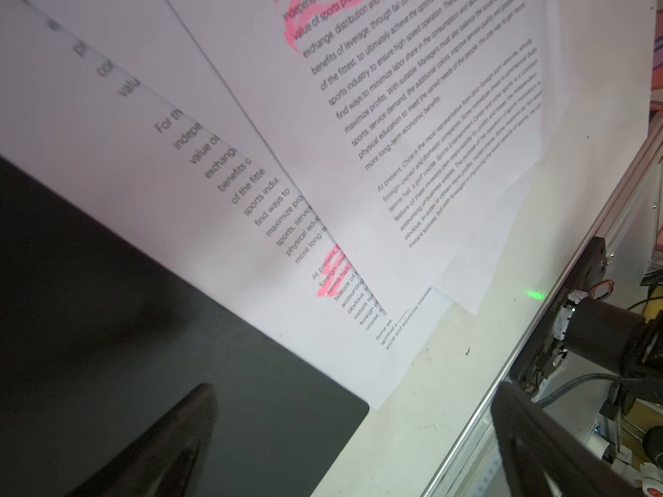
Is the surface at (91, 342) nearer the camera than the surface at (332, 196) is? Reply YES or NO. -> YES.
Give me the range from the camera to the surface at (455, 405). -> 9.7 in.
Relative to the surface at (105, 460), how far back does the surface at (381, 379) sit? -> 2.8 in.
